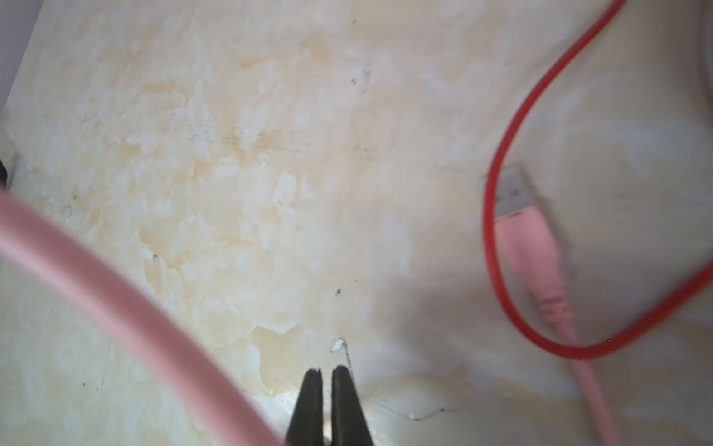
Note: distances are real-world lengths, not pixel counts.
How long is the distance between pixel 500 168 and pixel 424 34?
2.84 inches

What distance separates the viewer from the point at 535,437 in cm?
10.8

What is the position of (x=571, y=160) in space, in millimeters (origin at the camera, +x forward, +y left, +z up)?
(116, -76, 21)

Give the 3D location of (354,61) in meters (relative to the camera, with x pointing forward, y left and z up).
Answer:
(0.159, 0.002, 0.080)

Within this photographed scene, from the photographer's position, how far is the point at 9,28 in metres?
0.403

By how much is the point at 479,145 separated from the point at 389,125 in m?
0.041

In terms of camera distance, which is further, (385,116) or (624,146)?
(385,116)

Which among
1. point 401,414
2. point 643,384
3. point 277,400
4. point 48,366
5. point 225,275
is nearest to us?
point 643,384

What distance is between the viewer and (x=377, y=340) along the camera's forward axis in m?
0.131

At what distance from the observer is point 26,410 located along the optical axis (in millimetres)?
226

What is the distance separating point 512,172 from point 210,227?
162 mm

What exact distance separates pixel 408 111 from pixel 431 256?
0.063 meters

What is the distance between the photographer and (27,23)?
1.371 ft

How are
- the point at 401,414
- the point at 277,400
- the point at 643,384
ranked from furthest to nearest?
the point at 277,400 → the point at 401,414 → the point at 643,384

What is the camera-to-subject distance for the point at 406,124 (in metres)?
0.142

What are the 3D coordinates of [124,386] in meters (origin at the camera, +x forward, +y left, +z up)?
(0.186, 0.150, -0.098)

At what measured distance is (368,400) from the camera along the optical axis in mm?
129

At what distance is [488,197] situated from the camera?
0.124 m

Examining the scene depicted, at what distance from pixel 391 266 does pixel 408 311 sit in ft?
0.061

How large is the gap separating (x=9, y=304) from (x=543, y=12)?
0.465 meters

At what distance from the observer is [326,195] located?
15.2cm

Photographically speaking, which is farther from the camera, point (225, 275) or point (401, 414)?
point (225, 275)

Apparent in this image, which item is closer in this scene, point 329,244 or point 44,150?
point 329,244
